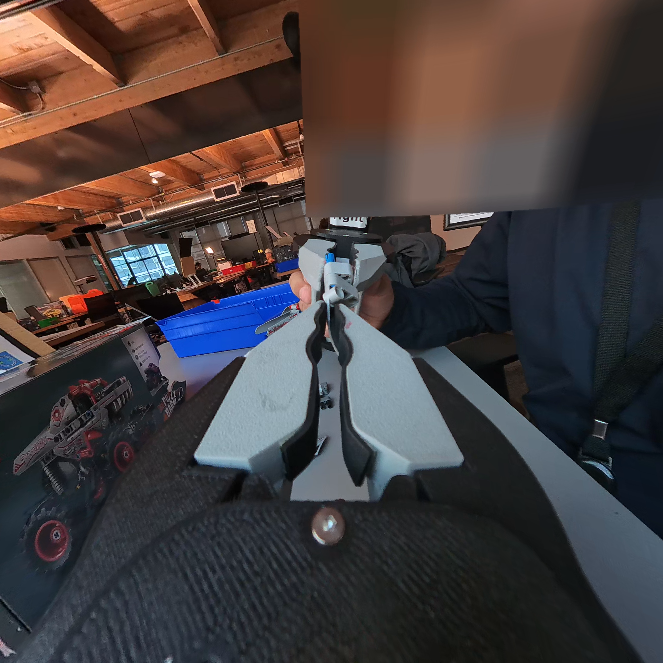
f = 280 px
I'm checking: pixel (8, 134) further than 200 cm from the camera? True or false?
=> true
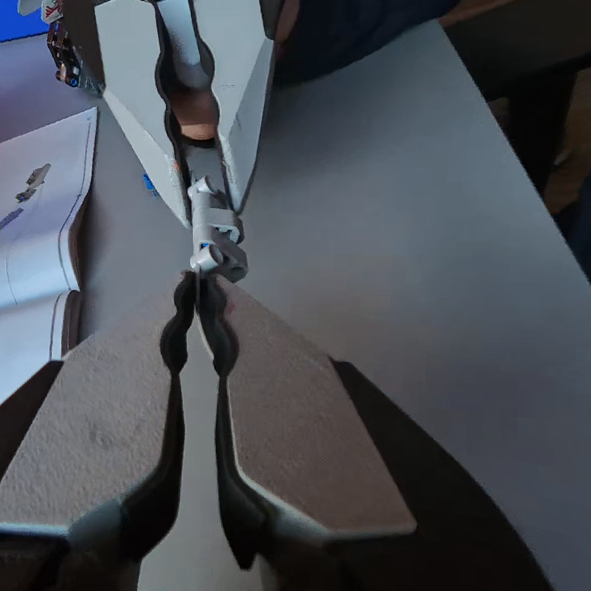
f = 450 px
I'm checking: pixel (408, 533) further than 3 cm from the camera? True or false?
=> true
